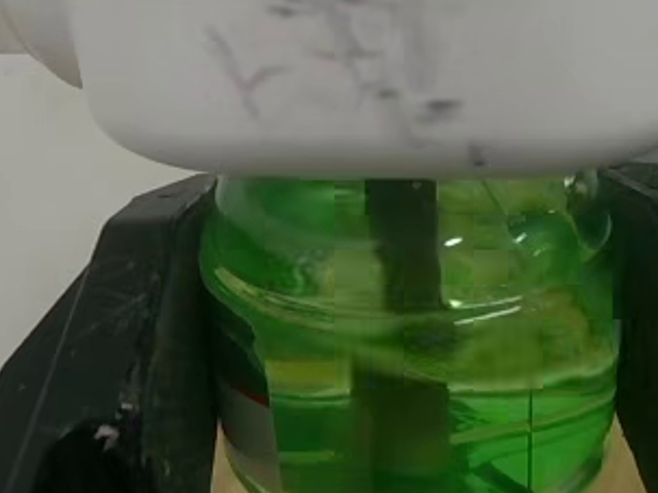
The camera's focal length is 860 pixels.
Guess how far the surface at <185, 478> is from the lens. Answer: About 7.4cm.
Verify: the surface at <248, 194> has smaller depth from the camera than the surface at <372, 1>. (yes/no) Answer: no
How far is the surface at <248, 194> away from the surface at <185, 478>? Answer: 2.5cm
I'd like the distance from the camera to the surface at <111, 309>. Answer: Around 7.1cm.
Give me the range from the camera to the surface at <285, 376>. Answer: That's 7.5cm.
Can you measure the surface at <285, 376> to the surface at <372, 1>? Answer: They're about 3.5cm apart.
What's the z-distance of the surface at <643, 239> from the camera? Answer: 7.7cm from the camera.
